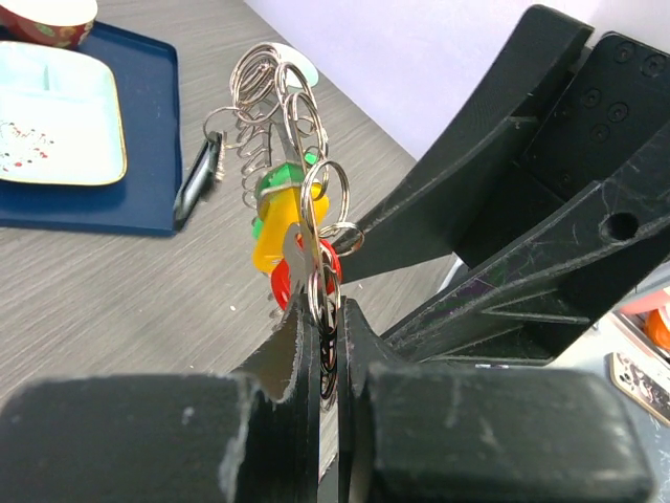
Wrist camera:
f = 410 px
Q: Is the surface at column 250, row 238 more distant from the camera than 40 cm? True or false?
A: true
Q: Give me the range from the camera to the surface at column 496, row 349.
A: 14.9 cm
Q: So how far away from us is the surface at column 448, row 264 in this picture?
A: 68.6 cm
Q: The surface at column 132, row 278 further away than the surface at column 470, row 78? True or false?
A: false
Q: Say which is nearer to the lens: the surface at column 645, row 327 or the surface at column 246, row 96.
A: the surface at column 246, row 96
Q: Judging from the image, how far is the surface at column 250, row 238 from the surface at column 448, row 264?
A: 34.0 cm
